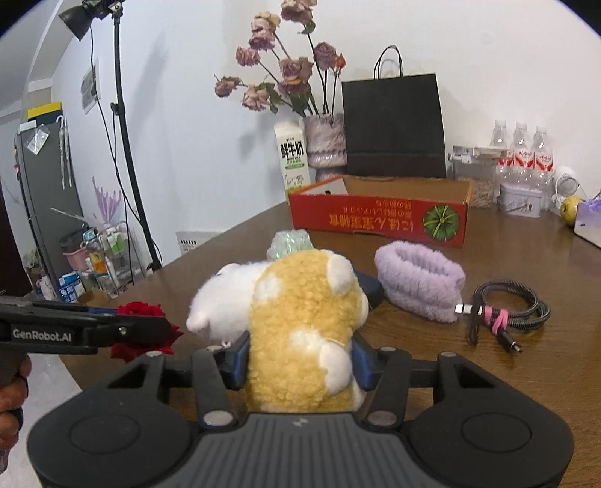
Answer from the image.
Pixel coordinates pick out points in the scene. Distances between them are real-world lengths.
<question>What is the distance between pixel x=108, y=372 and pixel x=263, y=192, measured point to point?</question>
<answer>852 mm</answer>
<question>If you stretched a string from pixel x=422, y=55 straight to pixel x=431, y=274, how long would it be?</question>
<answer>687 mm</answer>
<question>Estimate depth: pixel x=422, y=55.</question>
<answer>531 mm</answer>
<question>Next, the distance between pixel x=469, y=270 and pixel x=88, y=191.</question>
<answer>2518 mm</answer>
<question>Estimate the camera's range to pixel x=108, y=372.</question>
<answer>230 mm</answer>
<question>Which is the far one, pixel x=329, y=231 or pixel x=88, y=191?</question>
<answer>pixel x=88, y=191</answer>
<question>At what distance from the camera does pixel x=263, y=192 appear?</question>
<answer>984 mm</answer>
